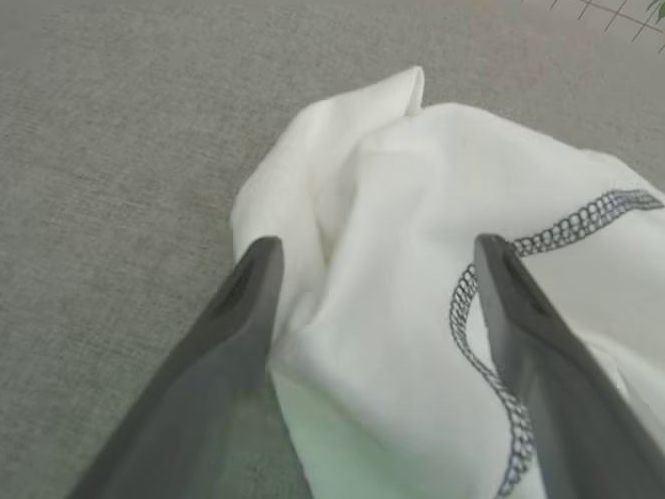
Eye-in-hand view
For my depth test, please say which of the point at (587, 7) and the point at (95, 364) is the farther object. The point at (587, 7).
Camera distance of the point at (101, 45) (cm)? ~20.5 cm.
For this image, determine the depth of the point at (282, 37). [cm] ~22.3 cm.
Estimate the true distance between the point at (39, 234) and the point at (282, 37). [cm] ~13.4 cm.
Is the point at (211, 28) more distant from the camera than 50 cm? Write 1 for yes and 0 for no. 0
